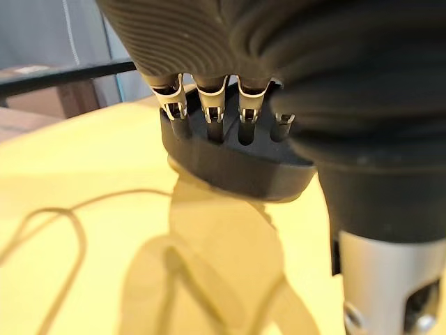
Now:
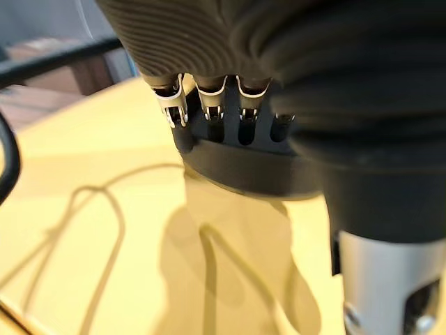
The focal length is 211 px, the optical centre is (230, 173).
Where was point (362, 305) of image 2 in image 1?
on the gripper
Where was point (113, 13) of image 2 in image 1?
on the gripper
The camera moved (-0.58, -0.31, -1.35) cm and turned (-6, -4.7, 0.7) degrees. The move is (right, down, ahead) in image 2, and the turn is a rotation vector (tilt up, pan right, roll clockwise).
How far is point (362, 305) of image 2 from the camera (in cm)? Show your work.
Same point in image 1: it moves with the camera, so can't triangulate
Depth by eye ≈ 7.2 cm
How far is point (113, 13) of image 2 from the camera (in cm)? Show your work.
Same point in image 1: it moves with the camera, so can't triangulate
Depth by eye ≈ 6.8 cm
